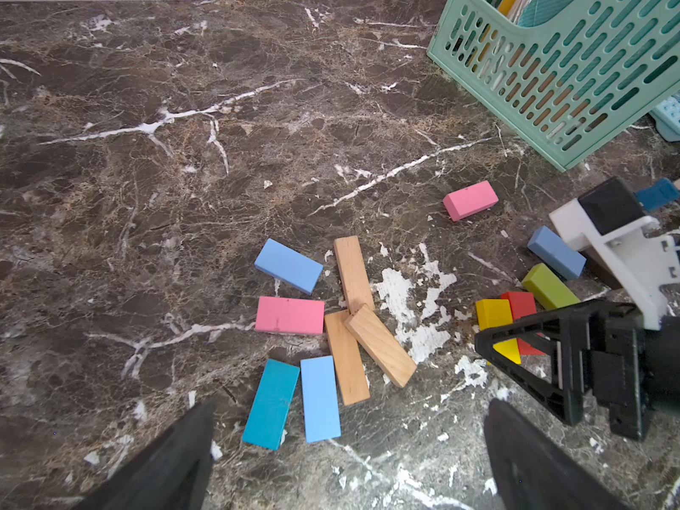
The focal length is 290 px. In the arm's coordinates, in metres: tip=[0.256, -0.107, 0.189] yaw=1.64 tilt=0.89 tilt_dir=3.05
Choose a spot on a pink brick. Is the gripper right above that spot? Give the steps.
Pink brick: pixel (468, 200)
Going straight down, the gripper lands at: (313, 395)
Offset right in the picture: about 0.172 m
Offset up in the picture: about 0.194 m
Picture right, in the arm's axes = (cos(yaw), sin(yaw)) = (cos(1.64), sin(1.64)) = (-0.069, 0.998)
Picture up, in the arm's axes = (-sin(yaw), cos(yaw)) = (-0.998, -0.069)
Move = offset right * picture right + offset up * picture up = 0.172 * (-0.069, 0.998) + 0.194 * (-0.998, -0.069) = (-0.205, 0.158) m
New position = tip + move = (0.256, -0.107) + (-0.205, 0.158) = (0.051, 0.051) m
Length of the move = sqrt((-0.205)^2 + 0.158^2) = 0.259 m
Lined up (within 0.02 m)? 0.259 >= 0.02, so no
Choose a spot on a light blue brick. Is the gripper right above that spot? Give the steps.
Light blue brick: pixel (279, 261)
Going straight down, the gripper lands at: (313, 395)
Offset right in the picture: about -0.038 m
Offset up in the picture: about 0.112 m
Picture right, in the arm's axes = (cos(yaw), sin(yaw)) = (cos(1.64), sin(1.64)) = (-0.069, 0.998)
Picture up, in the arm's axes = (-sin(yaw), cos(yaw)) = (-0.998, -0.069)
Move = offset right * picture right + offset up * picture up = -0.038 * (-0.069, 0.998) + 0.112 * (-0.998, -0.069) = (-0.109, -0.046) m
New position = tip + move = (0.256, -0.107) + (-0.109, -0.046) = (0.147, -0.153) m
Length of the move = sqrt((-0.109)^2 + (-0.046)^2) = 0.118 m
Lined up (within 0.02 m)? 0.118 >= 0.02, so no
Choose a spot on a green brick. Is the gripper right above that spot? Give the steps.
Green brick: pixel (551, 293)
Going straight down, the gripper lands at: (313, 395)
Offset right in the picture: about 0.253 m
Offset up in the picture: about 0.094 m
Picture right, in the arm's axes = (cos(yaw), sin(yaw)) = (cos(1.64), sin(1.64)) = (-0.069, 0.998)
Picture up, in the arm's axes = (-sin(yaw), cos(yaw)) = (-0.998, -0.069)
Move = offset right * picture right + offset up * picture up = 0.253 * (-0.069, 0.998) + 0.094 * (-0.998, -0.069) = (-0.111, 0.246) m
New position = tip + move = (0.256, -0.107) + (-0.111, 0.246) = (0.145, 0.139) m
Length of the move = sqrt((-0.111)^2 + 0.246^2) = 0.270 m
Lined up (within 0.02 m)? 0.270 >= 0.02, so no
